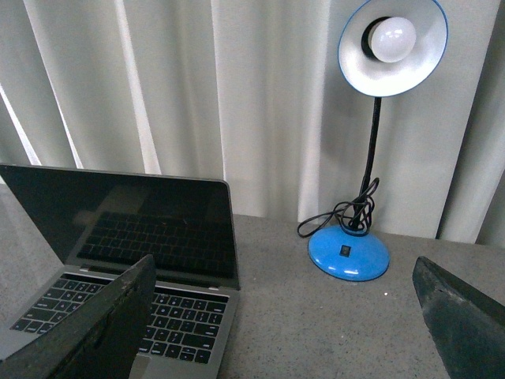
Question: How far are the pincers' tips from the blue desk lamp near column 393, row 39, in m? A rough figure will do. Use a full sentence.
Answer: The blue desk lamp near column 393, row 39 sits 0.36 meters from the gripper's fingertips.

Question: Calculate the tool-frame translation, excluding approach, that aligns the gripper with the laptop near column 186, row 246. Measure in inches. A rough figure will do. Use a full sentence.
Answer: The sideways and vertical offset from the gripper's axis to the laptop near column 186, row 246 is 4 inches left and 8 inches down.

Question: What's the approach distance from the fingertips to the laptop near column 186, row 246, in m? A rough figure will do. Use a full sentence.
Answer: The fingertips would draw level with the laptop near column 186, row 246 after a forward move of 0.26 meters.

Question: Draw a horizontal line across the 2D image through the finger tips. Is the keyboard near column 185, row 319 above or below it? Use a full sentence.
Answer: In the 2D image, the keyboard near column 185, row 319 is below the finger tips.

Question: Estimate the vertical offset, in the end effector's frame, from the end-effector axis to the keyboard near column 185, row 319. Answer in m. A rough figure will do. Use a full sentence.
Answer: The up/down move of the end effector in its own frame that lines it up with the keyboard near column 185, row 319 is 0.30 meters down.

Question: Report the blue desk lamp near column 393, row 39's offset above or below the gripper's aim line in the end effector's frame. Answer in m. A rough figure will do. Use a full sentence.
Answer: For the arm to point straight at the blue desk lamp near column 393, row 39, its up/down shift in the gripper's frame is 0.04 meters up.

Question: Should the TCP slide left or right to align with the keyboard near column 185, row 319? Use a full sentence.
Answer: To center on the keyboard near column 185, row 319, the arm must translate left.

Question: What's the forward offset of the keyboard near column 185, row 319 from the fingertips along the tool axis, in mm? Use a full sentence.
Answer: The approach-axis offset between the TCP and the keyboard near column 185, row 319 is 211 millimeters.

